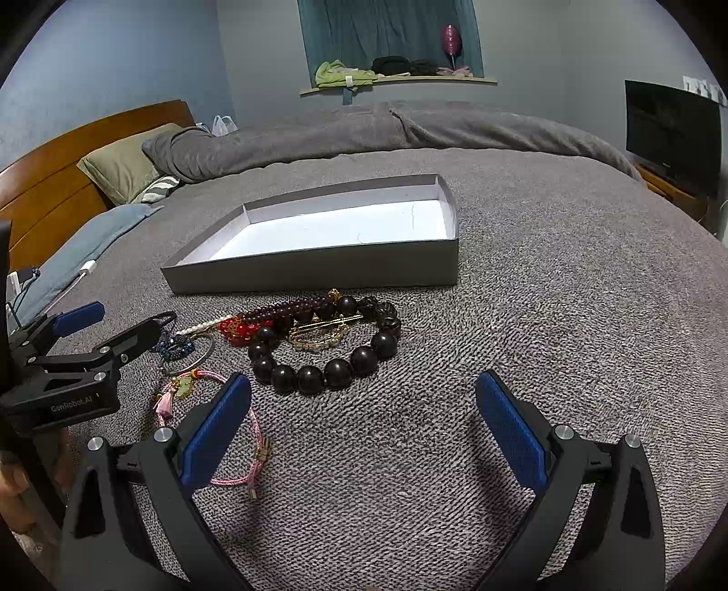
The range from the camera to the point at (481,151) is 23.7 inches.
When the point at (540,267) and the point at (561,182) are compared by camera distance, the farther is the point at (561,182).
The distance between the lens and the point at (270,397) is 5.5 inches.
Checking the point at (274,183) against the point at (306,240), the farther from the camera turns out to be the point at (274,183).
